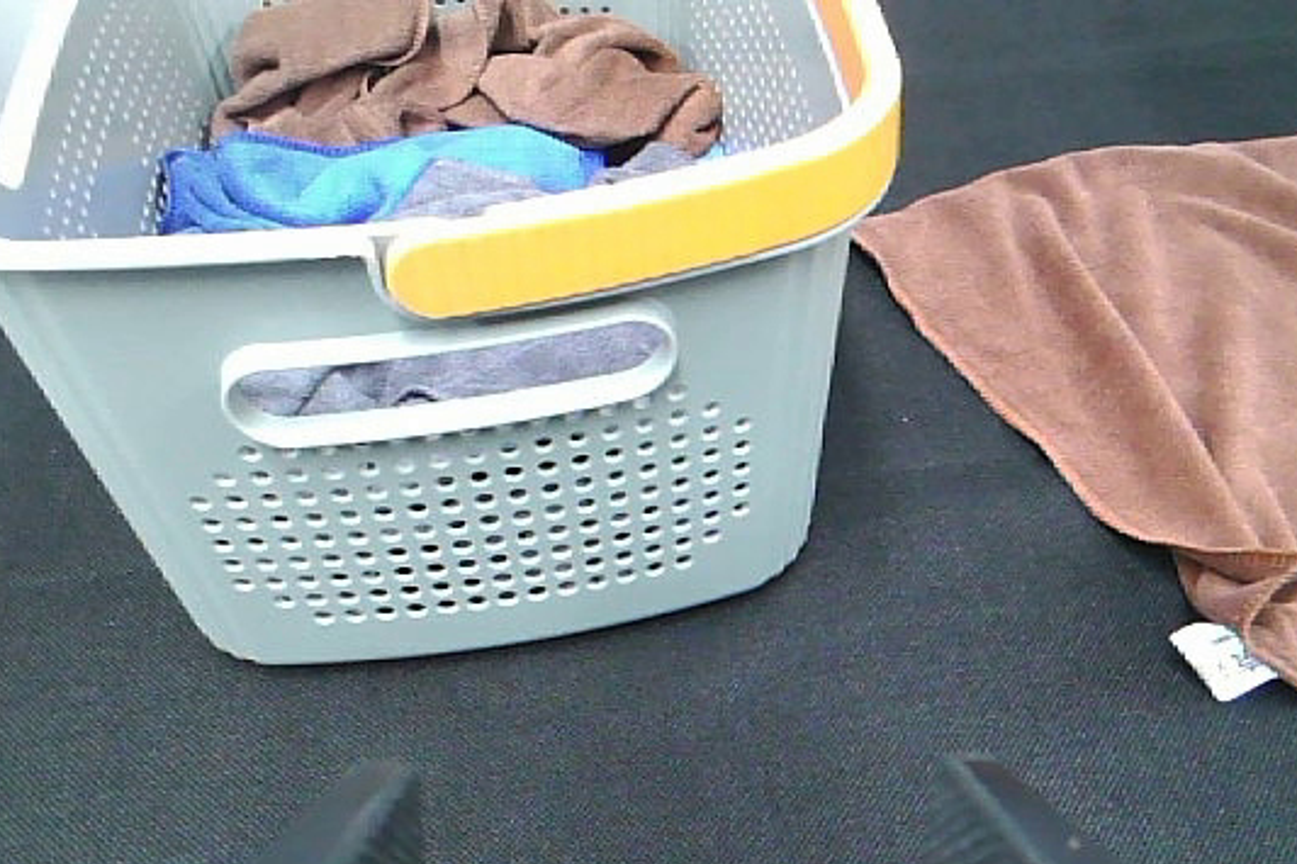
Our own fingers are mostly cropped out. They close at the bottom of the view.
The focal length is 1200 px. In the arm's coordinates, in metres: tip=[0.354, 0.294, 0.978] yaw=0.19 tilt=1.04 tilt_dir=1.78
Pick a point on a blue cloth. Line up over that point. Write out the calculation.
Blue cloth: at (344, 178)
Spot straight below the gripper: below the picture
Offset right in the picture ≈ -0.127 m
Offset up in the picture ≈ 0.348 m
Picture right, in the arm's axes = (cos(yaw), sin(yaw)) = (cos(0.19), sin(0.19)) = (0.982, 0.189)
Picture up, in the arm's axes = (-sin(yaw), cos(yaw)) = (-0.189, 0.982)
Move = offset right × picture right + offset up × picture up = -0.127 × (0.982, 0.189) + 0.348 × (-0.189, 0.982) = (-0.190, 0.318) m
Goal = tip + move = (0.354, 0.294) + (-0.190, 0.318) = (0.164, 0.612) m
Distance to move = √((-0.190)² + 0.318²) = 0.370 m
Already lined up (within 0.02 m)? 0.370 ≥ 0.02, so no
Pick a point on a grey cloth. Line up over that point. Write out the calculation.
Grey cloth: at (490, 183)
Spot straight below the gripper: below the picture
Offset right in the picture ≈ -0.071 m
Offset up in the picture ≈ 0.352 m
Picture right, in the arm's axes = (cos(yaw), sin(yaw)) = (cos(0.19), sin(0.19)) = (0.982, 0.189)
Picture up, in the arm's axes = (-sin(yaw), cos(yaw)) = (-0.189, 0.982)
Move = offset right × picture right + offset up × picture up = -0.071 × (0.982, 0.189) + 0.352 × (-0.189, 0.982) = (-0.136, 0.332) m
Goal = tip + move = (0.354, 0.294) + (-0.136, 0.332) = (0.218, 0.626) m
Distance to move = √((-0.136)² + 0.332²) = 0.359 m
Already lined up (within 0.02 m)? 0.359 ≥ 0.02, so no
